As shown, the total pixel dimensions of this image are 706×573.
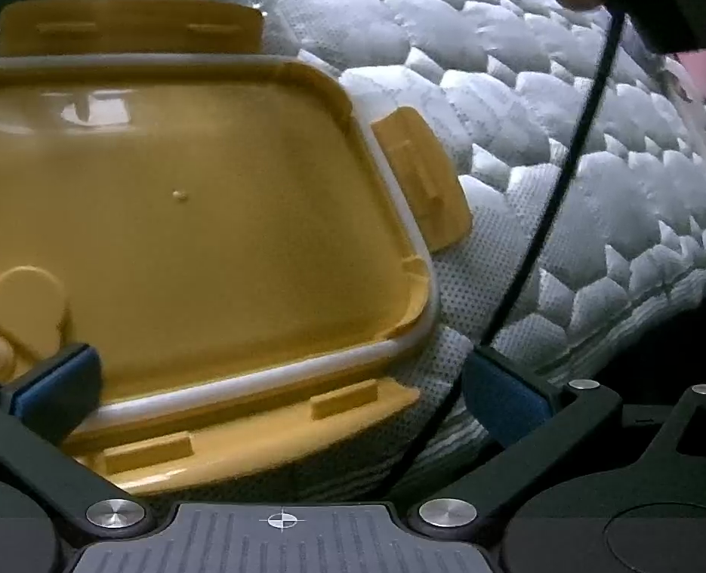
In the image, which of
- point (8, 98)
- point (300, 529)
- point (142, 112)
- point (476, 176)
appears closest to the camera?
point (300, 529)

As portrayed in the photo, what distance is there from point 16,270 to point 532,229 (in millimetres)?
221

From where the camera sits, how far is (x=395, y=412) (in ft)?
0.570

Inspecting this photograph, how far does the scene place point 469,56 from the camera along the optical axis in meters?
0.316

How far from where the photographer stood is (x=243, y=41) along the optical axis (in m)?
0.220

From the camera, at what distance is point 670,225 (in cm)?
34.2

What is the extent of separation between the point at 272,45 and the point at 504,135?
0.132m

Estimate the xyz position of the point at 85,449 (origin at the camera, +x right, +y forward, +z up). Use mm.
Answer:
(-68, 131, -45)

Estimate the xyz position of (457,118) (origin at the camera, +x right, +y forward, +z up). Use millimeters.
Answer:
(55, 277, 85)

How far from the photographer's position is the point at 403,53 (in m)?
0.282

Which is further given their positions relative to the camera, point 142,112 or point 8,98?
point 142,112

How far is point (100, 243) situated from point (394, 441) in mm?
115

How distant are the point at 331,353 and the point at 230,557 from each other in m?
0.121

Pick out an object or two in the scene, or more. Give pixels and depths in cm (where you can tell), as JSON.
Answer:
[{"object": "black cable", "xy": [548, 217]}, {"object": "yellow lid", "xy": [160, 214], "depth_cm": 17.4}]

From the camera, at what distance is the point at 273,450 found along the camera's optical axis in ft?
0.487

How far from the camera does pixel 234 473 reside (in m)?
0.140

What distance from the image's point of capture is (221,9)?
0.686ft

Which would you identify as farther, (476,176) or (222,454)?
(476,176)
